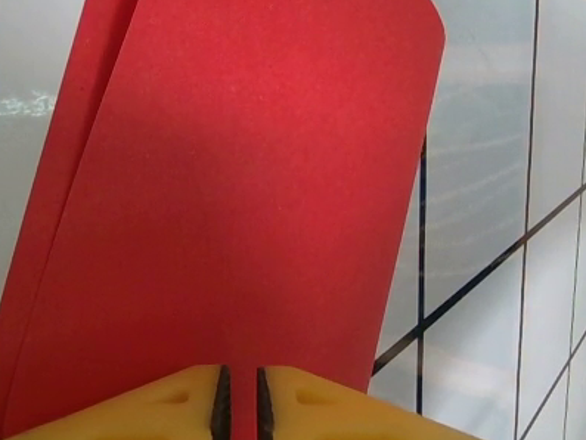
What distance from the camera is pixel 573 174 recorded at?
0.309 m

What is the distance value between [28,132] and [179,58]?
26 mm

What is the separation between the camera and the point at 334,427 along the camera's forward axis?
0.241 feet

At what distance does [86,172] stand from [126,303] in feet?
0.067

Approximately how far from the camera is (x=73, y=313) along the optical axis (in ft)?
0.251

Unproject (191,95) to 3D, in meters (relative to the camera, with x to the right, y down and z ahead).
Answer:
(-0.016, -0.019, 0.088)

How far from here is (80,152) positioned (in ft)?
0.244

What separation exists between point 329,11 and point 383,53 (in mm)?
23

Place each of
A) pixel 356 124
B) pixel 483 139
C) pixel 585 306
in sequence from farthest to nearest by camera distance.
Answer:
pixel 585 306 → pixel 483 139 → pixel 356 124

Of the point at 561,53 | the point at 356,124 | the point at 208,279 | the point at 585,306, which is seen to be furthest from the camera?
the point at 585,306

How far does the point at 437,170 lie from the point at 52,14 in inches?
4.88

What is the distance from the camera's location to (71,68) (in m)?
0.072

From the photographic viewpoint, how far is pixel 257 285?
0.353 feet

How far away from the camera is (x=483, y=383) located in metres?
0.230

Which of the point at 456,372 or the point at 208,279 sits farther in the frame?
the point at 456,372

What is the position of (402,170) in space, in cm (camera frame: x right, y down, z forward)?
(2.7, -1.2, 14.8)

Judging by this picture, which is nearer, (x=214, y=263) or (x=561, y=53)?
(x=214, y=263)

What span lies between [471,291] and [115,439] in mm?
157

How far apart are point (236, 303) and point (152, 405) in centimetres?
3.0

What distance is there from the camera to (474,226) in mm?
200

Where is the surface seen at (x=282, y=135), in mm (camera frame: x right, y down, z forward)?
(-2, -16, 107)

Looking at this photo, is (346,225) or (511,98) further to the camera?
(511,98)

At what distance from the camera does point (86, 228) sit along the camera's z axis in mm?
76
